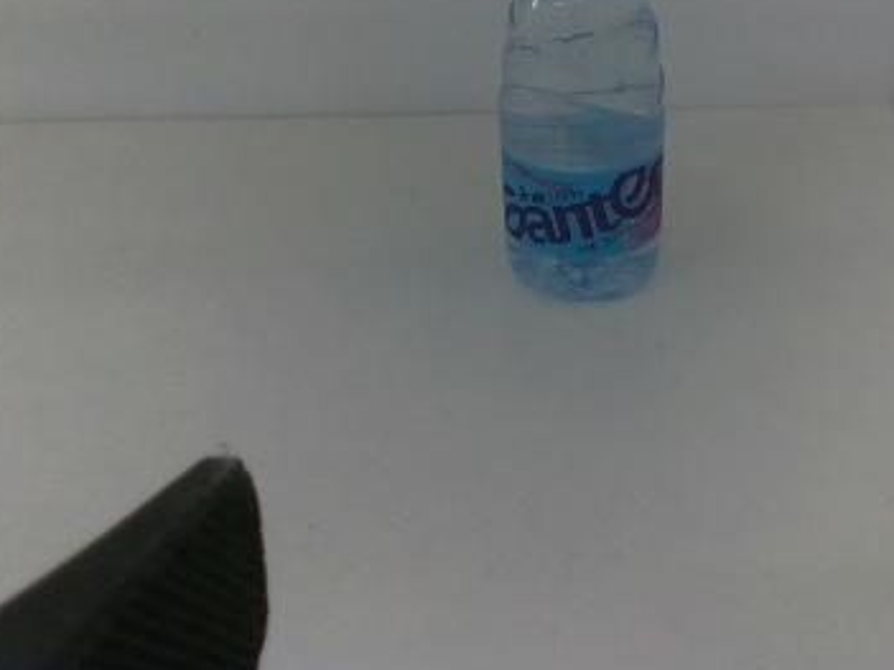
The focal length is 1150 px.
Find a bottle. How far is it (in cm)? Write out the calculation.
Pixel: (584, 82)
Endpoints: (503, 81), (663, 81)
Span in pixels = 663 - 503 = 160 px
Real span ≈ 6.0 cm
Depth = focal length * real span / span in pixels = 1150 * 6.0 / 160 = 43.1 cm
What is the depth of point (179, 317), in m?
0.45
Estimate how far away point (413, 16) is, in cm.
60.8
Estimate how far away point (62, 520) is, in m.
0.36
